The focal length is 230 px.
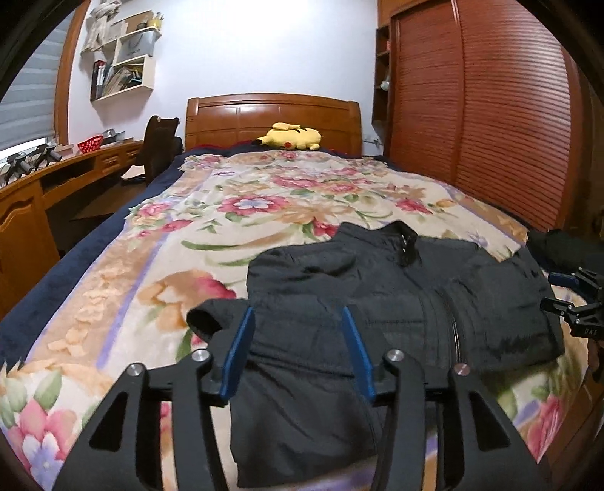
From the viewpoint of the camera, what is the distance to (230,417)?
160 mm

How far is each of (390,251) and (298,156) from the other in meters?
1.247

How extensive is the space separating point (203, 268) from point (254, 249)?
0.106 metres

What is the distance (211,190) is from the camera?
78.7 centimetres

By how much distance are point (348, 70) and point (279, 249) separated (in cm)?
209.5

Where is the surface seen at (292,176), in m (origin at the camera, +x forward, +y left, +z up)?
(1.055, 0.035, 0.349)

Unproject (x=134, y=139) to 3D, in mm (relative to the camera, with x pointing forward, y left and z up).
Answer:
(1467, 1446, 971)

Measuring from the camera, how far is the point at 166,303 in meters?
0.287

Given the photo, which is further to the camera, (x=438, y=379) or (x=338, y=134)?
(x=338, y=134)

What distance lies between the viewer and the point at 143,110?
136.8 cm

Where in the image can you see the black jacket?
(396, 302)

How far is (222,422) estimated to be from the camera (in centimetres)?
15.4

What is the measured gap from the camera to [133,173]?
3.824 feet

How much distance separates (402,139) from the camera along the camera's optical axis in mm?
1449

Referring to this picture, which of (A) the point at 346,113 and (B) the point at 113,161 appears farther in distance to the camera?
(A) the point at 346,113

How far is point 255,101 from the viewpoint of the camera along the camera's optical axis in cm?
155.9

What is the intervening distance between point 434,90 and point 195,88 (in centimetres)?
178.0

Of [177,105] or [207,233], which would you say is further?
[177,105]
